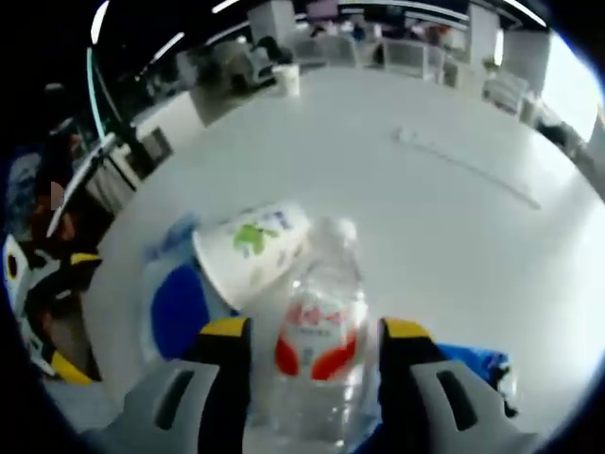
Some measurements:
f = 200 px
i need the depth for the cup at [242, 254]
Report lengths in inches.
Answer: Around 5.0in
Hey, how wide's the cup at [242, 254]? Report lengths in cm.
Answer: Around 5.4cm
